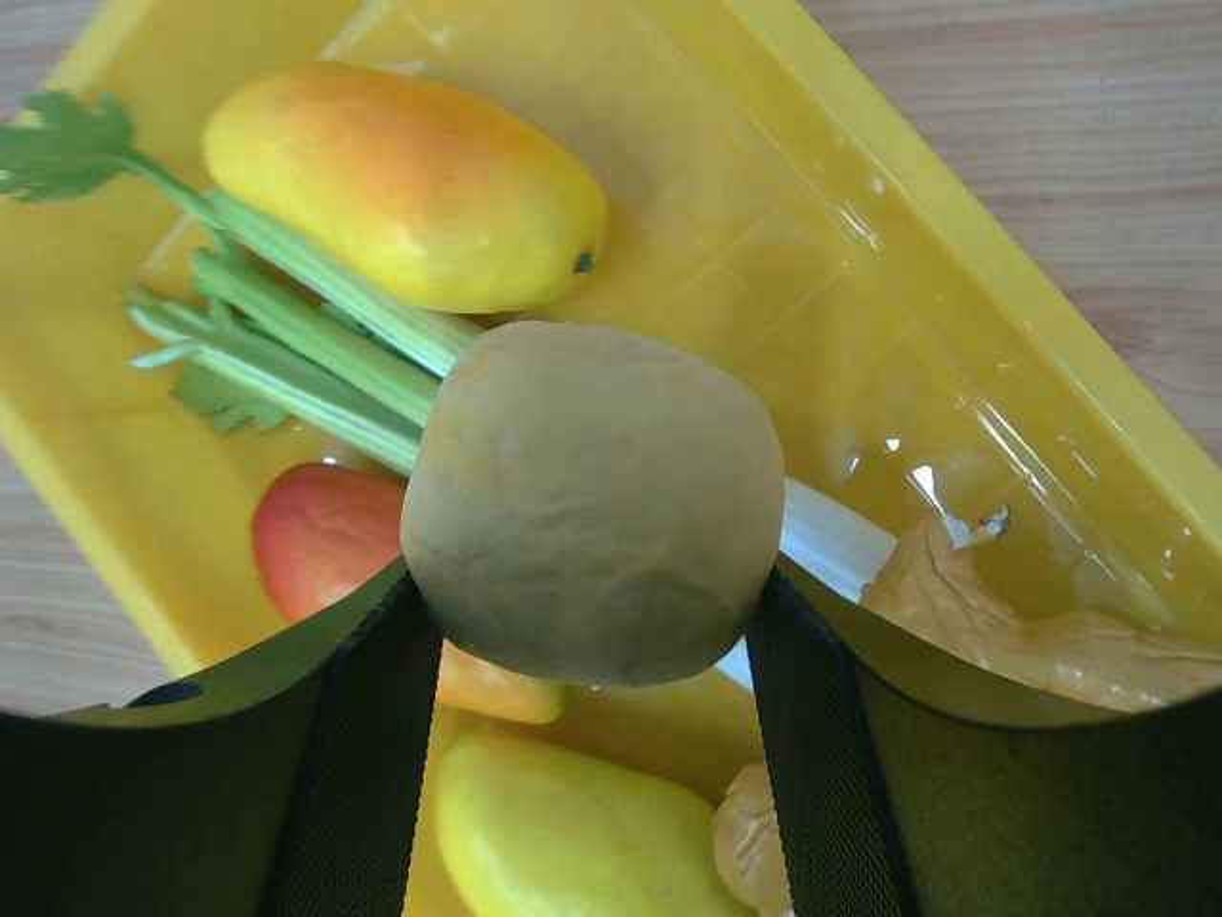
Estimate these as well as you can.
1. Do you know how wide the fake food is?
2 in
